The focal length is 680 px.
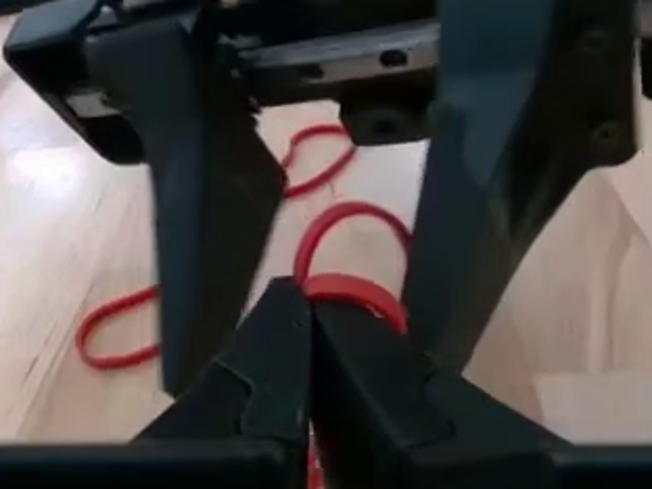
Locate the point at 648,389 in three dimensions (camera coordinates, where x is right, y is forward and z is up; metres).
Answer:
(0.079, 0.180, -0.035)

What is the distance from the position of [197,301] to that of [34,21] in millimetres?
90

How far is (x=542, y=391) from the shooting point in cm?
18.3

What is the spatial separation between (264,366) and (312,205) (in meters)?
0.189

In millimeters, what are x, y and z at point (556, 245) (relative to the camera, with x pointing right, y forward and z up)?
(73, 226, 0)

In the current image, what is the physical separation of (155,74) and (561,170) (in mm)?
87

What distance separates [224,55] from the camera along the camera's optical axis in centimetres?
15.5

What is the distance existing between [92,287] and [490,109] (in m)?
0.171

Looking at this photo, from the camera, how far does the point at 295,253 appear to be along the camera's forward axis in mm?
239

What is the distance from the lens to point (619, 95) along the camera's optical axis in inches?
5.29

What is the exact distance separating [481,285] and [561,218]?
0.133m

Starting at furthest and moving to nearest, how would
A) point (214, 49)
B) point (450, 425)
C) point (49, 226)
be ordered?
point (49, 226) > point (214, 49) > point (450, 425)

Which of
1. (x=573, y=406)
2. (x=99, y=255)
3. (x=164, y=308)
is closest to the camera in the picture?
(x=164, y=308)

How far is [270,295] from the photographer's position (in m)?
0.099

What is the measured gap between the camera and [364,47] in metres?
0.151

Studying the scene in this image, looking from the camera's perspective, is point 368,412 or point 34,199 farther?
point 34,199

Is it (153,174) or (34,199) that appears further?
(34,199)

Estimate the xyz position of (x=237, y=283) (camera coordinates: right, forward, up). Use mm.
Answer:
(-20, 147, -8)

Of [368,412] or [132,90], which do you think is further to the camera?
[132,90]

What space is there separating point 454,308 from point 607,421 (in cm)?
8.7

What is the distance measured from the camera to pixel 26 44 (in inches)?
6.13

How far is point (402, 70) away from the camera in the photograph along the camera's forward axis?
15.7 cm

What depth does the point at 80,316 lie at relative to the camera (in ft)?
0.746
